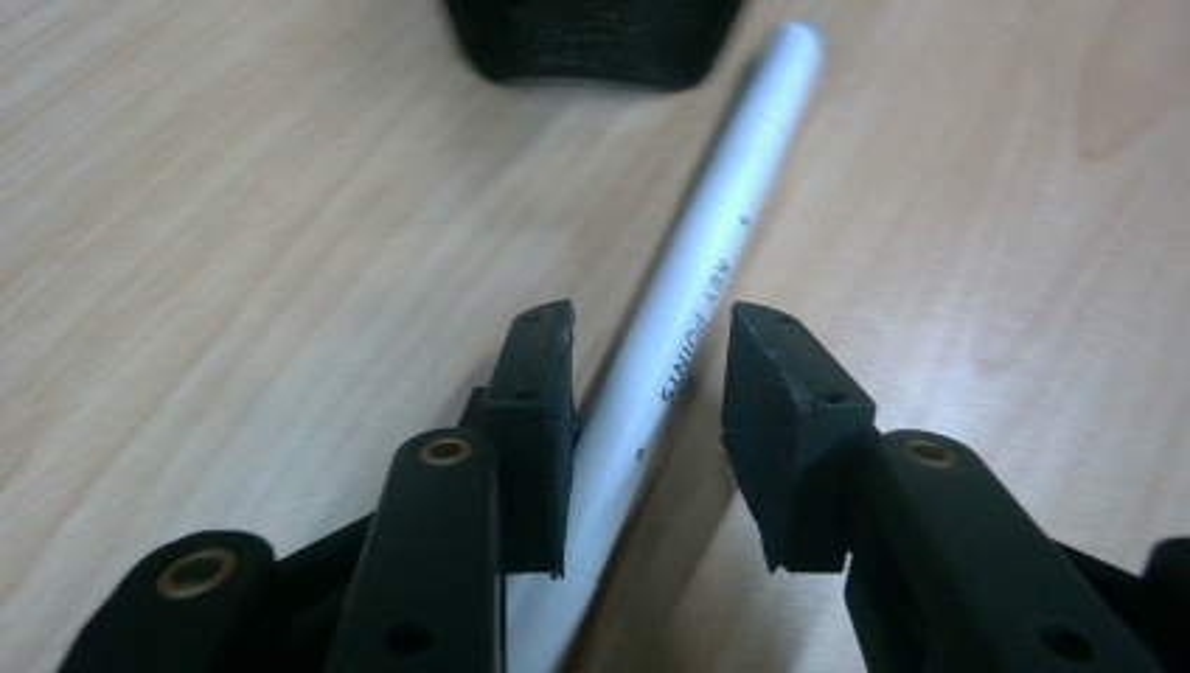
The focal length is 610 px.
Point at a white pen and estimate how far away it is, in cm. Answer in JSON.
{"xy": [655, 357], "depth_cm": 10.8}
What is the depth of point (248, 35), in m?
0.14
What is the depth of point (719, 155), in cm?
12.4
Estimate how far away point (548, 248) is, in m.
0.12
